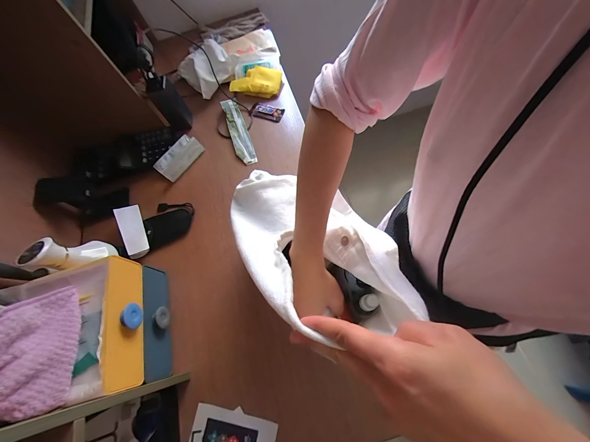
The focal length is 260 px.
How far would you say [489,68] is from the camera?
0.17 m

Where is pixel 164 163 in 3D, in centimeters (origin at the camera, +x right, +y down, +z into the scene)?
(-32.2, -14.2, 63.0)

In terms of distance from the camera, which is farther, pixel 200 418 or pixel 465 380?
pixel 200 418

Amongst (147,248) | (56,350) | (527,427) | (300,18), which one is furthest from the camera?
(300,18)

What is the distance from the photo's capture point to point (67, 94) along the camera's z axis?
1.965 ft

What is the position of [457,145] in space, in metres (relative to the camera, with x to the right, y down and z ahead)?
(0.138, -0.065, 0.218)

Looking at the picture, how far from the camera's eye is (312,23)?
2.734 feet

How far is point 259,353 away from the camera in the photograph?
0.47 meters

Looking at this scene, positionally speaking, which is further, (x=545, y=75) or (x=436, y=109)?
(x=436, y=109)

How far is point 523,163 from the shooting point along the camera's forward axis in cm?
17.9

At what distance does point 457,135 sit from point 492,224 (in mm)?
86

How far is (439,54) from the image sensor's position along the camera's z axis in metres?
0.22

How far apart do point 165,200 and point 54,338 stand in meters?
0.34

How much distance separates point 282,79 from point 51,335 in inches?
28.67

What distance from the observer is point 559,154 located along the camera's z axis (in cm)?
15.8

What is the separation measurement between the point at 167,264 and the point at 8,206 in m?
0.30

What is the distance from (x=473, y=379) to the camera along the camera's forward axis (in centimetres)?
13.7

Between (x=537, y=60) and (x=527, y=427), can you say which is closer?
(x=527, y=427)

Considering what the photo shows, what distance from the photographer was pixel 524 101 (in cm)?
16.2

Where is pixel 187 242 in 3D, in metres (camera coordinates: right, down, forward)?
(-0.235, 0.047, 0.561)

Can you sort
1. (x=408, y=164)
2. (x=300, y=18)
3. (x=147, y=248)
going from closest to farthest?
(x=147, y=248) < (x=300, y=18) < (x=408, y=164)

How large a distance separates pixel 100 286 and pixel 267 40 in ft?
2.44
